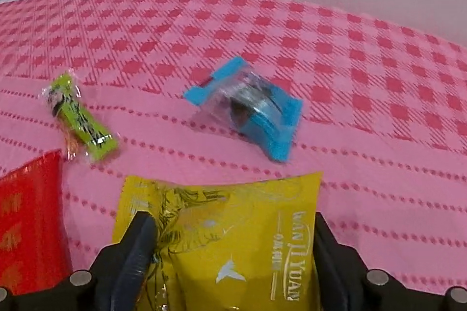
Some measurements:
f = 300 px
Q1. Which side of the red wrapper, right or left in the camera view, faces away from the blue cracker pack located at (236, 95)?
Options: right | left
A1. left

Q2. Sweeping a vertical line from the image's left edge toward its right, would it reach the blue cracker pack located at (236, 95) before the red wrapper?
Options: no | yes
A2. no

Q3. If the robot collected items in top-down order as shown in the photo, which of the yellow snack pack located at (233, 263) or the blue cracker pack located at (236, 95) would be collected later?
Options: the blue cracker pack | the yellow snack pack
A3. the yellow snack pack

